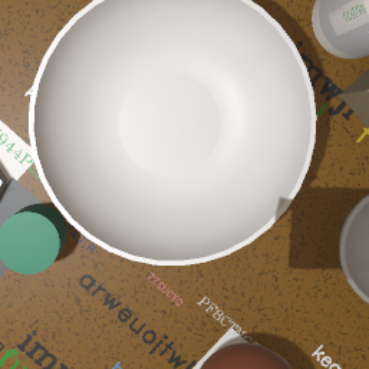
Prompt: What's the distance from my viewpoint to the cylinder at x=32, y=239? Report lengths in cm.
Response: 34.4 centimetres

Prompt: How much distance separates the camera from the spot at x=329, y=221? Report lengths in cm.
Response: 39.6 centimetres

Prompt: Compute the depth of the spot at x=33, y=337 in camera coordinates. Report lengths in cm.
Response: 38.7 centimetres

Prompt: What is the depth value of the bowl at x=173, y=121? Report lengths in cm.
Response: 37.6 centimetres

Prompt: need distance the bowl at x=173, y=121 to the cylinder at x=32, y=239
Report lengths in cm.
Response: 11.6 centimetres

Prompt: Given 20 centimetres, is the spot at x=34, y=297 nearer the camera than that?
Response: no

